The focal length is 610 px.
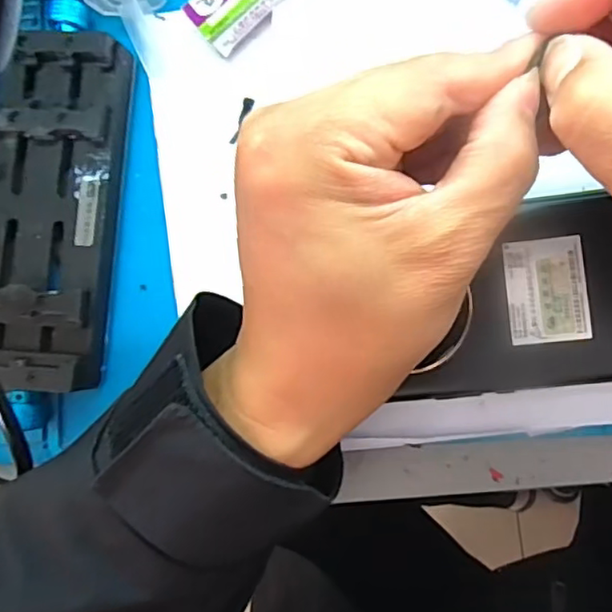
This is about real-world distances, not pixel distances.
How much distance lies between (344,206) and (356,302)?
0.025 meters

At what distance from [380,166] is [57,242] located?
0.585 ft

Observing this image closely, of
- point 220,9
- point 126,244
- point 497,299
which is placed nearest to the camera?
point 497,299

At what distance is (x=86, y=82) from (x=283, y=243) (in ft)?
0.569

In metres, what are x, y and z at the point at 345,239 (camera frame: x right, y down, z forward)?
(0.011, -0.017, 0.154)

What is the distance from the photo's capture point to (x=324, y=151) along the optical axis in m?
0.147

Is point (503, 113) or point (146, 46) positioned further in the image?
point (146, 46)

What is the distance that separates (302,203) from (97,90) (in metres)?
0.170

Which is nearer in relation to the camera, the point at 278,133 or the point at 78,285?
the point at 278,133

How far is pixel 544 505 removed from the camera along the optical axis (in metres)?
0.906

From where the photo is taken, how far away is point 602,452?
9.07 inches

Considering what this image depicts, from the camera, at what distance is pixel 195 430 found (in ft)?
0.600

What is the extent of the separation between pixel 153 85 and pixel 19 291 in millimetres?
104

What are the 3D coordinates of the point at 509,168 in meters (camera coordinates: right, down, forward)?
(0.054, -0.036, 0.155)

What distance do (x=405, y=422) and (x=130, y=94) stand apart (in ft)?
0.614

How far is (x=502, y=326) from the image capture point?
0.232 metres

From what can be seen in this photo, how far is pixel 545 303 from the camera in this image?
0.228 meters

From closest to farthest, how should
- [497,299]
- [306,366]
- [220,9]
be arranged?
1. [306,366]
2. [497,299]
3. [220,9]

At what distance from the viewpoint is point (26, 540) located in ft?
0.722

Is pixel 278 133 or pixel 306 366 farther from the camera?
pixel 306 366

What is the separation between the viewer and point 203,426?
18.4 cm

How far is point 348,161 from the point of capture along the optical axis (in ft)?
0.488

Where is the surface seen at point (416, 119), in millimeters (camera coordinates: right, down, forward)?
(29, -48, 152)
